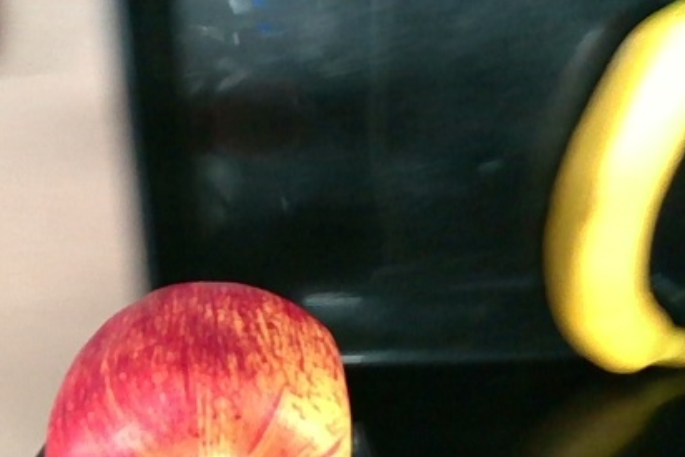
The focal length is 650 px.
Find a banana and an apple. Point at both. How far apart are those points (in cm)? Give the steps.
Banana: pixel (655, 90), depth ~ 27.1 cm
Apple: pixel (198, 447), depth ~ 12.4 cm
Gap in the image plane ~ 20.6 cm
Depth gap = 27.1 - 12.4 = 14.7 cm
Total distance = sqrt(gap in the image plane**2 + depth gap**2) = sqrt(20.6**2 + 14.7**2) = 25.3 cm
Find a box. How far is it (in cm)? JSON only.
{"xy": [368, 60], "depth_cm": 30.2}
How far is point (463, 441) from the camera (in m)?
0.301
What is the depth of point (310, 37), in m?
0.299
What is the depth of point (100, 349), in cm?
14.2
